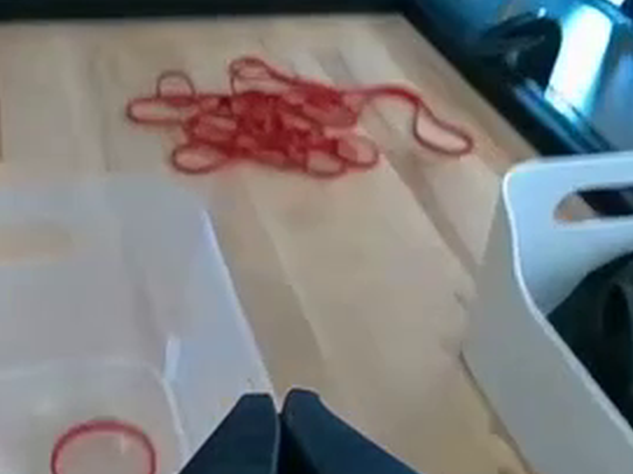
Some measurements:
### Compare the depth of the spot at (x=255, y=227) and the spot at (x=356, y=87). Which is farther?
spot at (x=356, y=87)

### Can you tell how far the spot at (x=426, y=204) is from the camera? In cm, please. Digits only.
41.5

### From the viewpoint of this shot, is the spot at (x=64, y=176) under 16 centimetres away? Reply YES or NO.
NO

### Please report how much more distance separates the camera from the spot at (x=426, y=211) than from the spot at (x=482, y=468). In cm, please. Digits only.
12.8

